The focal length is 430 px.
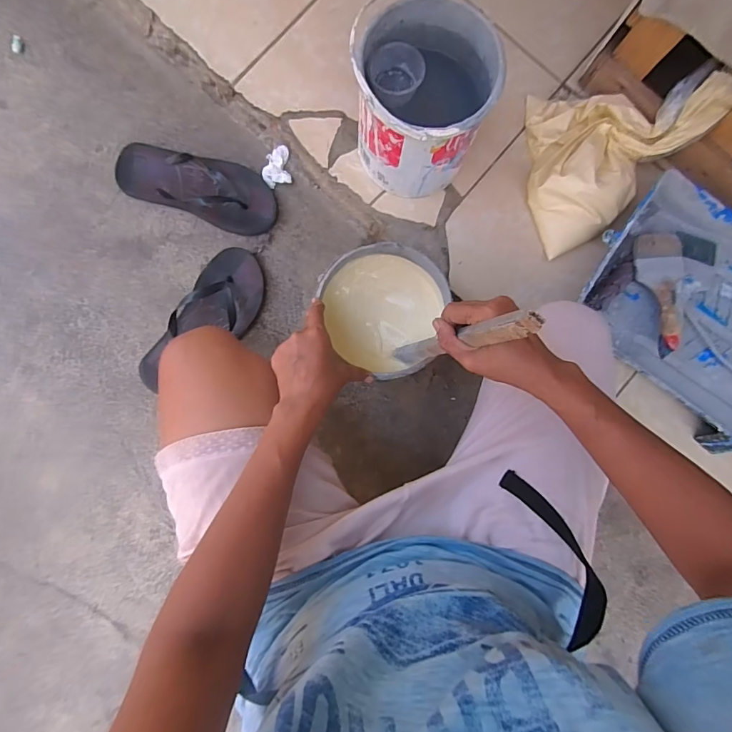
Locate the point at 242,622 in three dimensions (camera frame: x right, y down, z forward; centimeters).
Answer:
(-9.5, 19.7, 34.0)

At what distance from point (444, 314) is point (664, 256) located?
0.44 m

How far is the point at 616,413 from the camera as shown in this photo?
360mm

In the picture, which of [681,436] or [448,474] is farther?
[681,436]

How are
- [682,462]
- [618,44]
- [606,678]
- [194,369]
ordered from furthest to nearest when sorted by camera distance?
[618,44]
[194,369]
[682,462]
[606,678]

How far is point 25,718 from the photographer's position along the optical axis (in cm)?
68.6

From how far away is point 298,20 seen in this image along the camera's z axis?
0.68m

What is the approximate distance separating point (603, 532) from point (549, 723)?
1.978 feet

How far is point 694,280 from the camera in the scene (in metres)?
0.62

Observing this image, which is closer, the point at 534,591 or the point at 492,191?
the point at 534,591

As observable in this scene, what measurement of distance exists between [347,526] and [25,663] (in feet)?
2.01

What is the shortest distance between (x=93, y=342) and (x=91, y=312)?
48 millimetres

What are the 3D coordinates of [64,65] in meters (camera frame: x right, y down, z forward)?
(-0.495, -0.496, 0.707)

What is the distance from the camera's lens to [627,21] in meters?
0.56

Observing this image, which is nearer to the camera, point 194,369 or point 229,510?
point 229,510

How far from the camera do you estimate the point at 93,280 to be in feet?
2.30

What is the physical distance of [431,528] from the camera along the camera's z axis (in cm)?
48.6

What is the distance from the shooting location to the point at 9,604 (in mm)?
684

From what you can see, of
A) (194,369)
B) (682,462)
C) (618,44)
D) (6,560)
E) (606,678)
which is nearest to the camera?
(606,678)

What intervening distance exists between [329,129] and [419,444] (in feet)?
1.73

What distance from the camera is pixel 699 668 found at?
234 mm

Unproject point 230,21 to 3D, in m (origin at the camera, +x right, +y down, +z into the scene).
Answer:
(-0.215, -0.552, 0.675)

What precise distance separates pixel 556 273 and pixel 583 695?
1.881 ft
